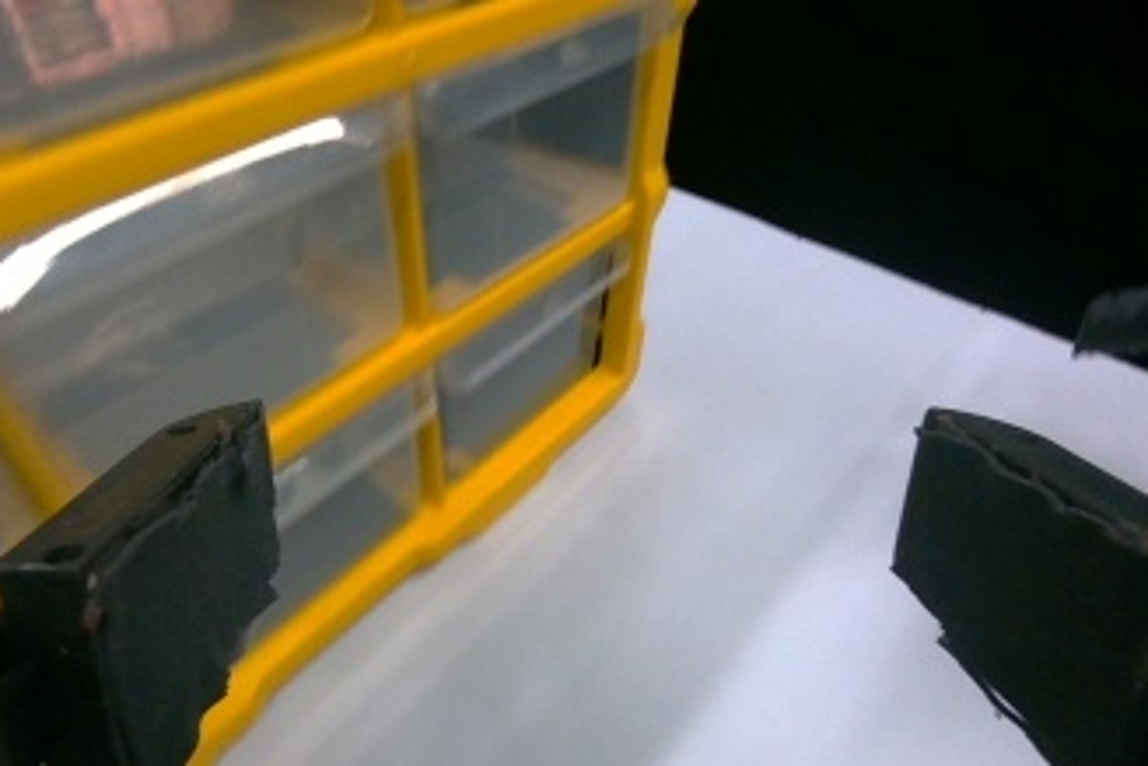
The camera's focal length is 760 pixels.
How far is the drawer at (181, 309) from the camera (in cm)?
20.1
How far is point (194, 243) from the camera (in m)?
0.17
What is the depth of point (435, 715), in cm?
28.8
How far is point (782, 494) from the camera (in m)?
0.37
